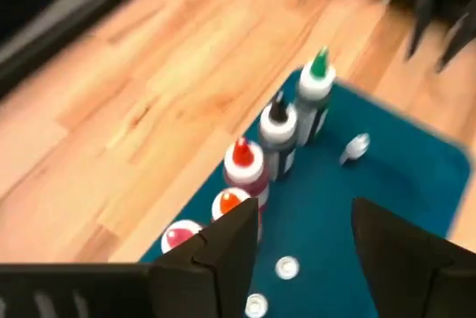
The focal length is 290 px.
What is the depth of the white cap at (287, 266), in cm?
26.5
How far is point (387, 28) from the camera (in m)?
0.399
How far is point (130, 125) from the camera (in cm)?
31.6
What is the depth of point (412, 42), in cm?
24.3
